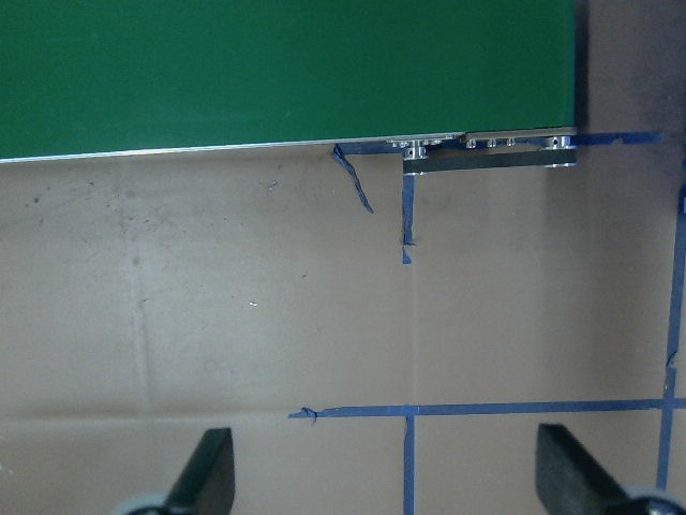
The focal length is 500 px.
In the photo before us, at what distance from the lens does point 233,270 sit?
449 millimetres

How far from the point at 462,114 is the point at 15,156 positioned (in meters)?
0.329

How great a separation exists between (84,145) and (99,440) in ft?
0.936

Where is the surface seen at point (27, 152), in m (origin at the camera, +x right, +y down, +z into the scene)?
(-0.235, -0.077, 0.367)

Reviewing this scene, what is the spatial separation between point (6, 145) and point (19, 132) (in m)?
0.014

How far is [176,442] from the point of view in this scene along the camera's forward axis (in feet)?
1.561

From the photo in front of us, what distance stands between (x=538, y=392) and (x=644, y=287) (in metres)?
0.132

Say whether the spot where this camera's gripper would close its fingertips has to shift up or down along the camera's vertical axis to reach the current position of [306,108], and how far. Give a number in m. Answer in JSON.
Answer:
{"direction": "up", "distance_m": 0.164}

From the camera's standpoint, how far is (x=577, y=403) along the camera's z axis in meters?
0.459

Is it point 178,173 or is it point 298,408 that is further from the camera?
point 298,408

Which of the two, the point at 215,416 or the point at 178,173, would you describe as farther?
the point at 215,416

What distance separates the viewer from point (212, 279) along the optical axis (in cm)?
45.0

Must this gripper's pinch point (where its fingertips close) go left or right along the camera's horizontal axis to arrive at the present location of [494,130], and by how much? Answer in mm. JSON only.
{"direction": "right", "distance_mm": 94}

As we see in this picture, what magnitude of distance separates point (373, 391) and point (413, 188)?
0.189m

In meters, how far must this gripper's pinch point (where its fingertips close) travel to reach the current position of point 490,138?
0.259

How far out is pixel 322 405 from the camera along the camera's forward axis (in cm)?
46.6

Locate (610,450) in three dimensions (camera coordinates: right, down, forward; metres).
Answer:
(0.249, 0.180, 0.465)

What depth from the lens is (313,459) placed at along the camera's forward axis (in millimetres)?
475

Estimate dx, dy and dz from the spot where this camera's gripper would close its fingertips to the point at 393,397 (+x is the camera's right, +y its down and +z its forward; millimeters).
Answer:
(33, 72, 303)

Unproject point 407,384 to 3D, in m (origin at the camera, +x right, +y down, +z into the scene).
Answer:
(0.058, 0.117, 0.461)

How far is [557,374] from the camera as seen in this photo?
45.5 centimetres

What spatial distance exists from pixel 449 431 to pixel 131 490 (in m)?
0.314

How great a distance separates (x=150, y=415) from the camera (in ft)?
1.549

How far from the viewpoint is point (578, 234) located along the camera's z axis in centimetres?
43.5
